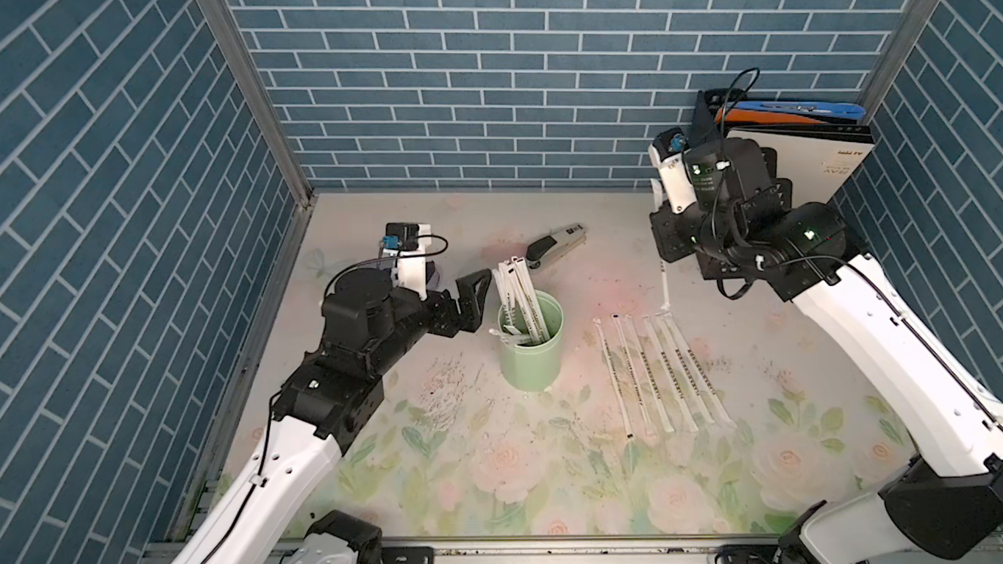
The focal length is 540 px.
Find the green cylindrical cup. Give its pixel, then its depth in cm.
(534, 366), 87.4 cm
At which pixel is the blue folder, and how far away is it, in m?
(821, 110), 0.969 m
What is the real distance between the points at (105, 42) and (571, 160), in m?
0.820
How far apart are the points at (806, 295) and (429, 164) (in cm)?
91.7
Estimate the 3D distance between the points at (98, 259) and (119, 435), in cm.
23.8
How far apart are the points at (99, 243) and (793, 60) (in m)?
1.147
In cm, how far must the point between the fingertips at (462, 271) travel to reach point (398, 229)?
14.6
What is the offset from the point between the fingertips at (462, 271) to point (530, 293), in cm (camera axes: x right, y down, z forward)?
9.1, 4.3, 12.8
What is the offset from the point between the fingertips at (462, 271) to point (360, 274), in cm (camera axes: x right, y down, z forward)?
-8.0, -0.7, -17.7
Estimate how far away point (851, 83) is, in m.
1.067
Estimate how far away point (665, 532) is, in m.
0.798
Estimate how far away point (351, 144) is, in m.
1.176
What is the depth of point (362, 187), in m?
1.267
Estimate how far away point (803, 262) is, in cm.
45.6
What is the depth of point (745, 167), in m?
0.501
